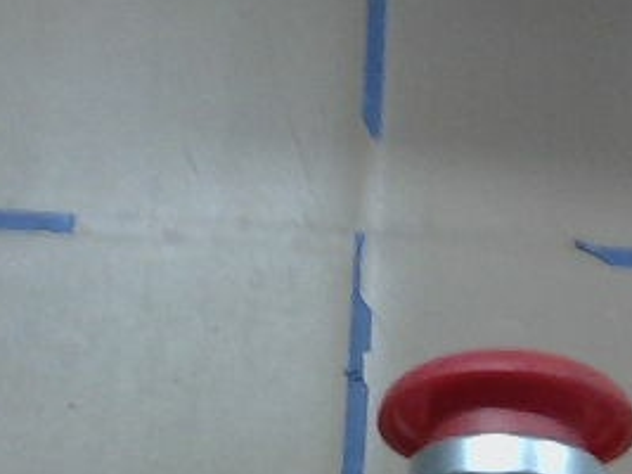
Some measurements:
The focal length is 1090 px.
So how far away from us is point (190, 131) in this picture?
(A) 55 centimetres
(B) 33 centimetres
Answer:
(A)
Distance between point (15, 292) and point (275, 290) please
(A) 6 centimetres
(B) 12 centimetres
(C) 3 centimetres
(D) 25 centimetres
Answer:
(B)
I want to know how far point (249, 46) is from point (5, 110).
(A) 6 centimetres
(B) 26 centimetres
(C) 12 centimetres
Answer:
(C)
